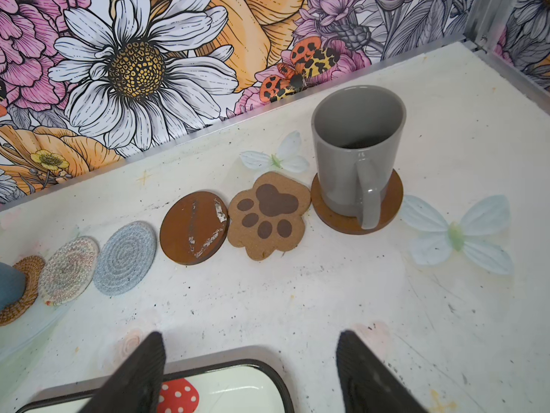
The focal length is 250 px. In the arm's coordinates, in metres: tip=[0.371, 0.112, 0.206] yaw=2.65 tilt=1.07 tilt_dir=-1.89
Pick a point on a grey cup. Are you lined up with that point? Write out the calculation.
Grey cup: pixel (358, 118)
Going straight down, the gripper lands at: (308, 364)
Offset right in the image ≈ 0.093 m
Offset up in the image ≈ 0.206 m
Image right, in the arm's axes = (cos(yaw), sin(yaw)) = (cos(2.65), sin(2.65)) = (-0.882, 0.472)
Image up, in the arm's axes = (-sin(yaw), cos(yaw)) = (-0.472, -0.882)
Move = offset right * image right + offset up * image up = 0.093 * (-0.882, 0.472) + 0.206 * (-0.472, -0.882) = (-0.179, -0.138) m
New position = tip + move = (0.371, 0.112) + (-0.179, -0.138) = (0.192, -0.026) m
Length of the move = sqrt((-0.179)^2 + (-0.138)^2) = 0.226 m
Lined up (within 0.02 m)? 0.226 >= 0.02, so no
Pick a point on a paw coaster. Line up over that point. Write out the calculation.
Paw coaster: pixel (266, 210)
Going straight down, the gripper lands at: (308, 364)
Offset right in the image ≈ -0.035 m
Offset up in the image ≈ 0.173 m
Image right, in the arm's axes = (cos(yaw), sin(yaw)) = (cos(2.65), sin(2.65)) = (-0.882, 0.472)
Image up, in the arm's axes = (-sin(yaw), cos(yaw)) = (-0.472, -0.882)
Move = offset right * image right + offset up * image up = -0.035 * (-0.882, 0.472) + 0.173 * (-0.472, -0.882) = (-0.051, -0.169) m
New position = tip + move = (0.371, 0.112) + (-0.051, -0.169) = (0.320, -0.057) m
Length of the move = sqrt((-0.051)^2 + (-0.169)^2) = 0.177 m
Lined up already (within 0.02 m)? 0.177 >= 0.02, so no
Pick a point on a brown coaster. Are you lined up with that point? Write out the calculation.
Brown coaster: pixel (193, 227)
Going straight down, the gripper lands at: (308, 364)
Offset right in the image ≈ -0.144 m
Offset up in the image ≈ 0.162 m
Image right, in the arm's axes = (cos(yaw), sin(yaw)) = (cos(2.65), sin(2.65)) = (-0.882, 0.472)
Image up, in the arm's axes = (-sin(yaw), cos(yaw)) = (-0.472, -0.882)
Move = offset right * image right + offset up * image up = -0.144 * (-0.882, 0.472) + 0.162 * (-0.472, -0.882) = (0.051, -0.211) m
New position = tip + move = (0.371, 0.112) + (0.051, -0.211) = (0.422, -0.099) m
Length of the move = sqrt(0.051^2 + (-0.211)^2) = 0.217 m
Lined up (within 0.02 m)? 0.217 >= 0.02, so no
